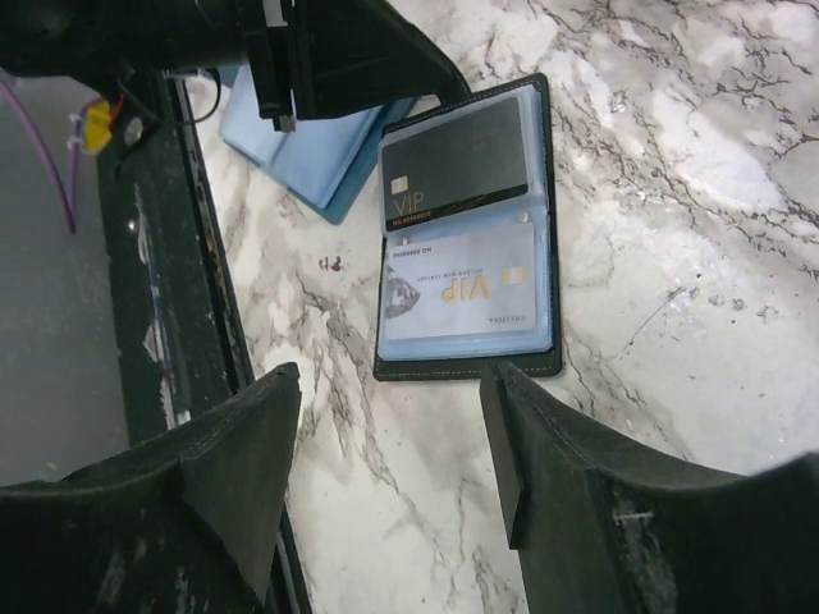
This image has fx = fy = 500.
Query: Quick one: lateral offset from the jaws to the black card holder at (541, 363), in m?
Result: From here, 0.065 metres right.
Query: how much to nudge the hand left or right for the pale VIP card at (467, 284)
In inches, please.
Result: Probably 1.3 inches right.
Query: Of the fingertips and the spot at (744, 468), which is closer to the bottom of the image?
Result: The spot at (744, 468) is nearer the bottom of the image than the fingertips.
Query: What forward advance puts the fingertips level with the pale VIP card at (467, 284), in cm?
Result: Approx. 9.5 centimetres.
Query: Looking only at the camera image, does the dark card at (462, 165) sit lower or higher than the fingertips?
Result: In the camera image, the dark card at (462, 165) appears higher than the fingertips.
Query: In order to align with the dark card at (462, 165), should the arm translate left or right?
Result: I'm going with right.
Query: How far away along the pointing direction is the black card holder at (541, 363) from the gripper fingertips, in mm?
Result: Roughly 49 millimetres.
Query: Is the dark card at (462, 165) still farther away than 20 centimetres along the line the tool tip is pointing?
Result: no
